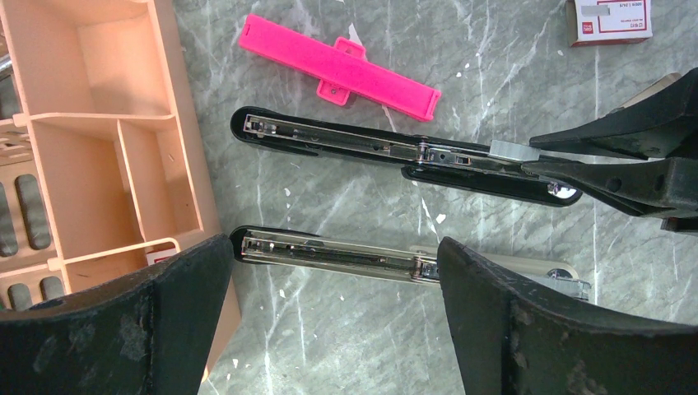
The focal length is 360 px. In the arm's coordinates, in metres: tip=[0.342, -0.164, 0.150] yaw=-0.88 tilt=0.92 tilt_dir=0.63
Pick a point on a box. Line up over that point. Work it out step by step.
Box: at (607, 22)
Where the gripper would land: (326, 225)
Error right in the picture ≈ 0.232 m
Error up in the picture ≈ 0.173 m
Picture right, in the arm's axes = (cos(yaw), sin(yaw)) = (cos(-0.88), sin(-0.88)) = (0.637, -0.771)
Picture up, in the arm's axes = (-sin(yaw), cos(yaw)) = (0.771, 0.637)
Move = error right · picture right + error up · picture up = 0.232 · (0.637, -0.771) + 0.173 · (0.771, 0.637) = (0.281, -0.069) m
Target = tip + move = (0.342, -0.164) + (0.281, -0.069) = (0.623, -0.233) m
Distance to move = √(0.281² + (-0.069)²) = 0.289 m
Lined up to begin with (within 0.02 m)? 0.289 ≥ 0.02, so no
